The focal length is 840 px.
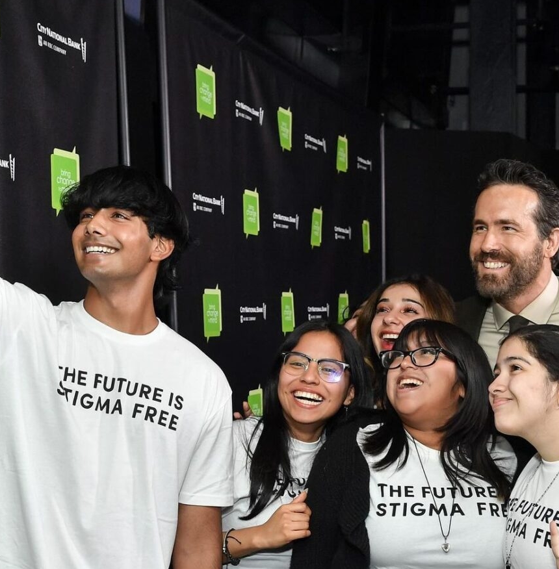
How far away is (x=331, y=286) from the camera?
464 centimetres

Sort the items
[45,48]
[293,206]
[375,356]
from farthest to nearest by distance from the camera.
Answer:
1. [293,206]
2. [375,356]
3. [45,48]

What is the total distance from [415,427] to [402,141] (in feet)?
13.3

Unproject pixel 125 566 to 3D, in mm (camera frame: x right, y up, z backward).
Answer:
(-345, -631, -1880)

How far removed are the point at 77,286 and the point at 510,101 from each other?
17.2 feet

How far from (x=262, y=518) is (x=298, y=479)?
15 cm

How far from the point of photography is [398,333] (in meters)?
2.80

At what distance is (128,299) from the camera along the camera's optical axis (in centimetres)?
199

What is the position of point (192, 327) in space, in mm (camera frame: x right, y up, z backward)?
(-334, -164, -3241)

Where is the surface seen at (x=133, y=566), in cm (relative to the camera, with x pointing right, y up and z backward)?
(-33, -64, -190)

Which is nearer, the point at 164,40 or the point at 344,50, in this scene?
the point at 164,40

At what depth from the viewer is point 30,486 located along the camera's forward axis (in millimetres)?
1799

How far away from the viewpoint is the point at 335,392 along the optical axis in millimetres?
2429

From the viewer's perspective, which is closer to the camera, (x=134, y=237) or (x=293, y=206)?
(x=134, y=237)

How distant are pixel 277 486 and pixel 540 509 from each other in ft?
2.37

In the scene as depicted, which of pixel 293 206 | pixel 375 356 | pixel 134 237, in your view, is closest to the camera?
pixel 134 237

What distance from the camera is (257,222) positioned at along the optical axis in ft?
12.6

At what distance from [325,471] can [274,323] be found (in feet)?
5.97

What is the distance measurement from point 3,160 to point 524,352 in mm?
1434

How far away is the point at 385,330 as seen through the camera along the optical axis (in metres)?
2.82

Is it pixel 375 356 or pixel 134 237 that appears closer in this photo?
pixel 134 237

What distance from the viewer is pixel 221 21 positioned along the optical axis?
354 centimetres

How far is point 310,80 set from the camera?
14.6 feet
